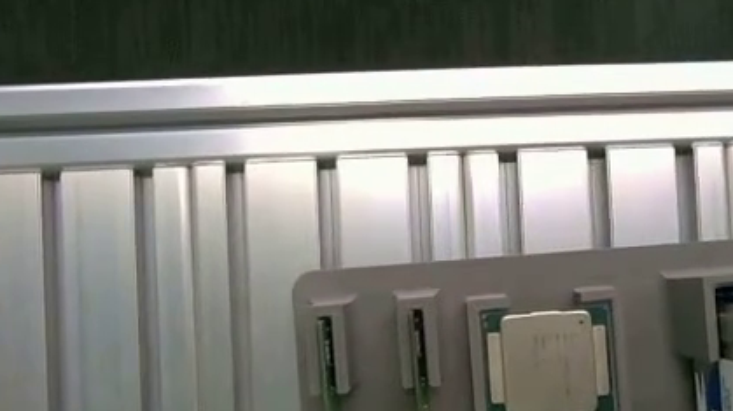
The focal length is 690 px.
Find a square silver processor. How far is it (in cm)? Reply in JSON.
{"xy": [548, 347], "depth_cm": 28.2}
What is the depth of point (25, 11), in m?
1.120
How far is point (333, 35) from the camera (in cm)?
114.8
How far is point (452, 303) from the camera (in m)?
0.295
